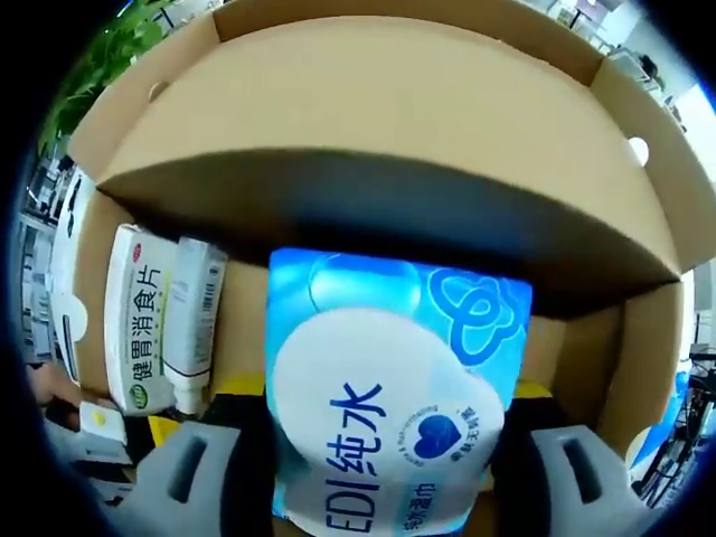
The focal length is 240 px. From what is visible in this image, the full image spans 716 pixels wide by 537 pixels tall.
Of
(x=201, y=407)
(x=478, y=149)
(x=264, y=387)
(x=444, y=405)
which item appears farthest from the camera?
(x=201, y=407)

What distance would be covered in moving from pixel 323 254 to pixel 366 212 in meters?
0.023

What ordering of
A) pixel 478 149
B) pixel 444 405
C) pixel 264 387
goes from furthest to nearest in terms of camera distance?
pixel 264 387, pixel 444 405, pixel 478 149

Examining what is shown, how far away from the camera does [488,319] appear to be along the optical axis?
0.069 m

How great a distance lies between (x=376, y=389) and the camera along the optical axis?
0.201 ft

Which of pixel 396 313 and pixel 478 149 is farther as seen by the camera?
pixel 396 313

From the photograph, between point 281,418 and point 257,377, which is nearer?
point 281,418

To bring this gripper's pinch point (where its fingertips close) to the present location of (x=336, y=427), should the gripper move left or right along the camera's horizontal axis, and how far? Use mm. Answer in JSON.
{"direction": "left", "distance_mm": 23}

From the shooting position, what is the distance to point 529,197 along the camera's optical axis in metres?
0.039

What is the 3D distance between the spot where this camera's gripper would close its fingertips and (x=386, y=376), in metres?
0.071

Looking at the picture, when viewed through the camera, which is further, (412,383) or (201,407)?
(201,407)

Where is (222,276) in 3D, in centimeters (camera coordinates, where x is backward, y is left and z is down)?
(-11.9, 9.2, 0.2)

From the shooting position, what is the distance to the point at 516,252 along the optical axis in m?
0.066

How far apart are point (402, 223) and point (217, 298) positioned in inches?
4.62

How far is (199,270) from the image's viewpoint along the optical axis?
10.0 cm

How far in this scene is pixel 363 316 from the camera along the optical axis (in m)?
0.065

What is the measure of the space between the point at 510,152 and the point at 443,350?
0.055m

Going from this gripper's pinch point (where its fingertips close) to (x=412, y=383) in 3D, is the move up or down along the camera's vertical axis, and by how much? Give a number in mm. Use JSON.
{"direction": "up", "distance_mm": 24}

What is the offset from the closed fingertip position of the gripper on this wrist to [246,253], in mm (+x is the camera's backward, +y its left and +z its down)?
(0, 90, -68)

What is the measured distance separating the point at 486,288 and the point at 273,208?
2.92 inches

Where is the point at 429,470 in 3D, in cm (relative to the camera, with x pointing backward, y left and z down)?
(-5.6, -1.7, 6.5)

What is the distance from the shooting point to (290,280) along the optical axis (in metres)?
0.075

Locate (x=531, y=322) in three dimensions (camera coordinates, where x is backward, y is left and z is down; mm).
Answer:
(-116, -93, 29)

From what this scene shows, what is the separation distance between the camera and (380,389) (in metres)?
0.061

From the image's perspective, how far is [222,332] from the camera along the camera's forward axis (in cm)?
12.2

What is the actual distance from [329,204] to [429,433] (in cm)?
7.3
